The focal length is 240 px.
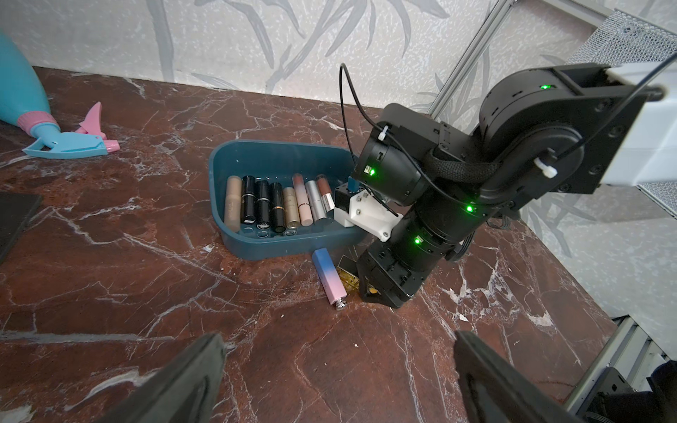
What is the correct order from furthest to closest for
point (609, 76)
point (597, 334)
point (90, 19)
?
point (597, 334), point (90, 19), point (609, 76)

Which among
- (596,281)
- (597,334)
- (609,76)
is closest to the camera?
(609,76)

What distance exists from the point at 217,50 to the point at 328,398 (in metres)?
0.599

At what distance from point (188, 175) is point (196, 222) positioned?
0.272 ft

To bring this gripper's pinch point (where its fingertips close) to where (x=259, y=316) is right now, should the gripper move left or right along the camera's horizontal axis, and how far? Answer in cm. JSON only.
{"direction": "left", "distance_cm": 9.0}

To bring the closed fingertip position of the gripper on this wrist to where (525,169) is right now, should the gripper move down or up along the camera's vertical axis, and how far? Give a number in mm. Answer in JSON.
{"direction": "up", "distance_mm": 75}

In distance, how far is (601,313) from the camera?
512 mm

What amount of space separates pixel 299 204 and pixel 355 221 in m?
0.114

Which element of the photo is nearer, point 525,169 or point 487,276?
point 525,169

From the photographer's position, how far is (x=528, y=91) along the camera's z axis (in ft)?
0.497

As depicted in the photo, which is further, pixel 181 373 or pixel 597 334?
pixel 597 334

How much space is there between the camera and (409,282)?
0.816 ft

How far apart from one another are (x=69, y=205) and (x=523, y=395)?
42.3 centimetres

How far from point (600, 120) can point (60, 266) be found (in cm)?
45.1

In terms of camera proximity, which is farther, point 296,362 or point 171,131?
point 171,131

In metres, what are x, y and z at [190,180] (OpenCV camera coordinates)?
(-0.217, -0.041, 0.352)

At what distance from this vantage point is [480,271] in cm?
45.6

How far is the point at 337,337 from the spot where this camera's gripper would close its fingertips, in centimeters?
22.1

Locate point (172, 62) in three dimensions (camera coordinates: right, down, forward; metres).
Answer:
(-0.328, -0.277, 0.473)

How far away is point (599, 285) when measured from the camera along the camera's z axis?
57.4cm

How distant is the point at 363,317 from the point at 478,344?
256 millimetres

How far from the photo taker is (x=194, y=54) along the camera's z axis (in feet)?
1.571

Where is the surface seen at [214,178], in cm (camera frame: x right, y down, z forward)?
(-15.5, -3.7, 29.9)

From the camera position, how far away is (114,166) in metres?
0.323

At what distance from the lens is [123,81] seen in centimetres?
42.1

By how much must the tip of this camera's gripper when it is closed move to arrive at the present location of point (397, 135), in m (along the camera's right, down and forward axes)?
(0.048, -0.106, 0.092)

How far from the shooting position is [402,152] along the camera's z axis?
0.194 meters
